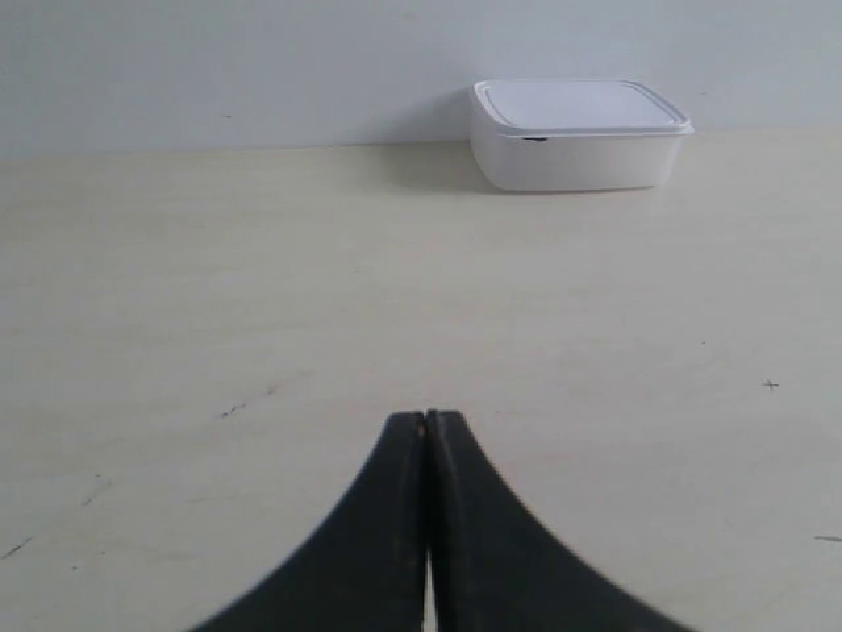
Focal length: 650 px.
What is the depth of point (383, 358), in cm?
39.8
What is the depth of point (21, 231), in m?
0.499
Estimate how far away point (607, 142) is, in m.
0.562
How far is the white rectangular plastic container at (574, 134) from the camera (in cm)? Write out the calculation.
True span: about 19.0 cm
Edges: (471, 135), (687, 135)
Span in pixels = 687 - 471 = 216 px
Distance = focal length * true span / span in pixels = 650 * 19.0 / 216 = 57.2 cm
